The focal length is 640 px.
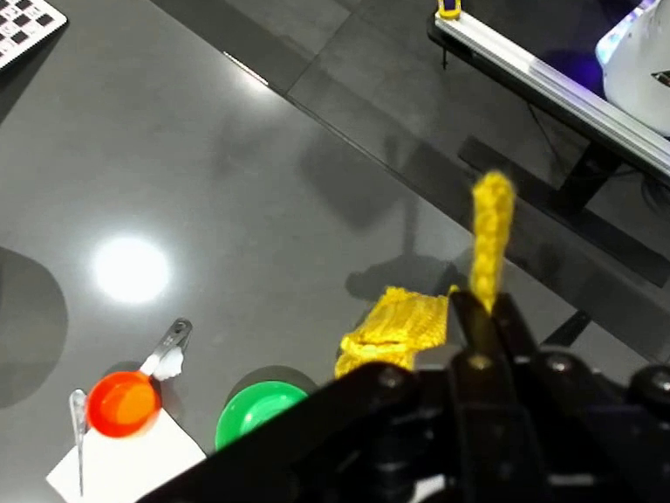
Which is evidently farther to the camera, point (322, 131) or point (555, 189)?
point (555, 189)

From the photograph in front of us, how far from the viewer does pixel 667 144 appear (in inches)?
30.34

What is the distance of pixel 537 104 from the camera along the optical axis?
0.84 m

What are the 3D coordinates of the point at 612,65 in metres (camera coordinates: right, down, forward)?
(0.345, -0.231, 0.783)

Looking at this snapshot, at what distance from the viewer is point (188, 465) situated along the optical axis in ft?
2.37

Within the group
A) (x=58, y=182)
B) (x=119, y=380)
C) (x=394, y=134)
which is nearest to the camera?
(x=119, y=380)

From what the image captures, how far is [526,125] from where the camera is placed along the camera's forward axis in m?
1.73

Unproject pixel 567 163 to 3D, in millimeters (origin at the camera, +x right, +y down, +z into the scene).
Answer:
(623, -235, 1691)

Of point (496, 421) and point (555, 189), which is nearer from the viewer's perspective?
point (496, 421)

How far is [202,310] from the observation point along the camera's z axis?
760 mm

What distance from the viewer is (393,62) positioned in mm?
1818

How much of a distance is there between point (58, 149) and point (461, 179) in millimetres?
1128

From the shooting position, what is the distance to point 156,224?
2.593ft

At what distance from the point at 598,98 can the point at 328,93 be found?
1120 mm

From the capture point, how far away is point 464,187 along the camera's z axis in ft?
5.63

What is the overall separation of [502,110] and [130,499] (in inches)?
55.11

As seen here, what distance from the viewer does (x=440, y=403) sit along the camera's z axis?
12.1cm

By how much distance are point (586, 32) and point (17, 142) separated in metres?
0.75

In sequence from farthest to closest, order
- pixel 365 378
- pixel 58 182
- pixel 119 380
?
1. pixel 58 182
2. pixel 119 380
3. pixel 365 378

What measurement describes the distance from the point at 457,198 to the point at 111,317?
1131 millimetres

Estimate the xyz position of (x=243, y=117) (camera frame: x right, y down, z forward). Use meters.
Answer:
(-0.111, -0.164, 0.800)

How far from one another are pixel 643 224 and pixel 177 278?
1.31m

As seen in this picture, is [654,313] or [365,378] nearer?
[365,378]
